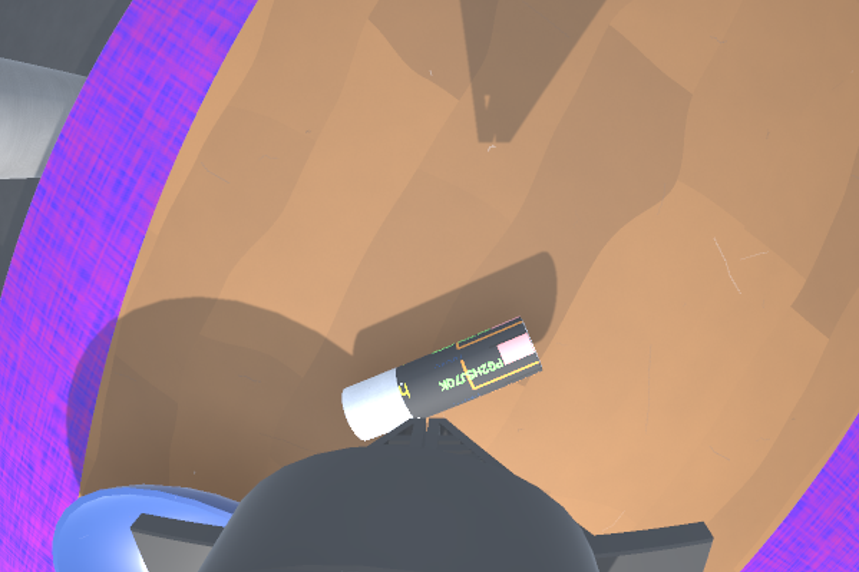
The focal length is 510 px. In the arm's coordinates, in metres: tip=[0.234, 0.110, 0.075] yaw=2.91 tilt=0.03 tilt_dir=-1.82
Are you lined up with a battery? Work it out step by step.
Battery: at (442, 380)
Going straight down, the gripper lands at: (434, 377)
Error right in the image ≈ 0.003 m
Error up in the image ≈ 0.000 m
Image right, in the arm's axes = (cos(yaw), sin(yaw)) = (cos(2.91), sin(2.91)) = (-0.973, 0.230)
Image up, in the arm's axes = (-sin(yaw), cos(yaw)) = (-0.230, -0.973)
Move = error right · image right + error up · image up = 0.003 · (-0.973, 0.230) + 0.000 · (-0.230, -0.973) = (-0.003, 0.001) m
Target = tip + move = (0.234, 0.110) + (-0.003, 0.001) = (0.231, 0.111) m
Distance to move = √((-0.003)² + 0.001²) = 0.003 m
Lined up (within 0.02 m)? 0.003 < 0.02, so yes
